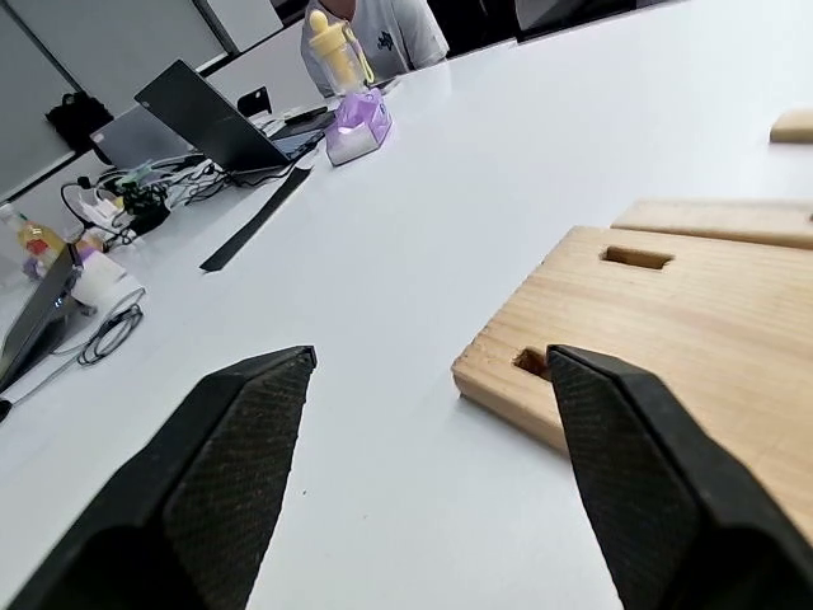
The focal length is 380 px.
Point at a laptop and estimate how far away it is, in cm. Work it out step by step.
Pixel: (252, 146)
Endpoints: (146, 87), (295, 161)
Apparent size = √((295 − 146)² + (161 − 87)²) = 166 px
Real size ≈ 34.0 cm
Depth = focal length × real size / apparent size = 380 × 34.0 / 166 = 77.8 cm
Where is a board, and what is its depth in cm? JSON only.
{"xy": [713, 314], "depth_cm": 17.9}
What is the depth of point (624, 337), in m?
0.189
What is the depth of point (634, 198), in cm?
29.8
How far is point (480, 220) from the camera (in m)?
0.368
